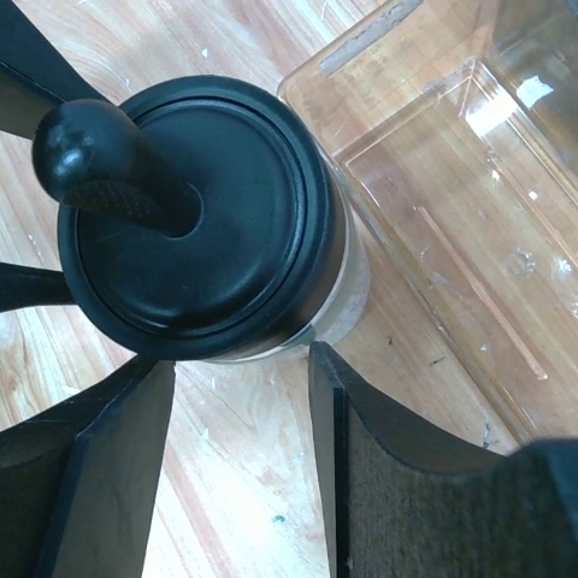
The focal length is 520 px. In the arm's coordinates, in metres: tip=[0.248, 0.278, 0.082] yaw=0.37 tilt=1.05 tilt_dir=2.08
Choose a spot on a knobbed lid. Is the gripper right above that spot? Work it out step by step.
Knobbed lid: at (206, 294)
Spot straight below the gripper: (239, 353)
Offset right in the picture ≈ 0.007 m (measured in the arm's xy plane; from this camera angle, the point appears left of the landing spot)
Offset up in the picture ≈ 0.010 m
Picture right, in the arm's axes = (cos(yaw), sin(yaw)) = (cos(0.37), sin(0.37)) = (0.932, 0.362)
Picture up, in the arm's axes = (-sin(yaw), cos(yaw)) = (-0.362, 0.932)
Move = offset right × picture right + offset up × picture up = 0.007 × (0.932, 0.362) + 0.010 × (-0.362, 0.932) = (0.003, 0.012) m
New position = tip + move = (0.248, 0.278) + (0.003, 0.012) = (0.251, 0.290) m
Length of the move = √(0.003² + 0.012²) = 0.012 m
Lined up (within 0.02 m)? 0.012 < 0.02, so yes
